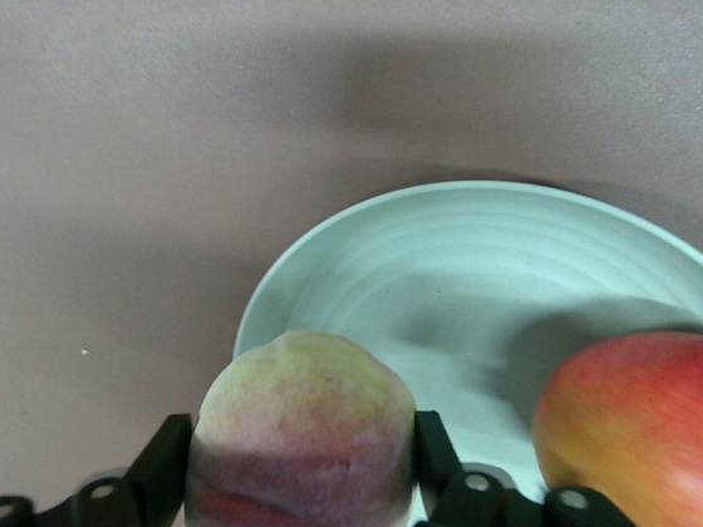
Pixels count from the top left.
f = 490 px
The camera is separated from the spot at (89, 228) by 27.2 centimetres.
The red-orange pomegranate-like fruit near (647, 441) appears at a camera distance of 14.2 centimetres.
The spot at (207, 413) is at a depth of 13.8 centimetres.
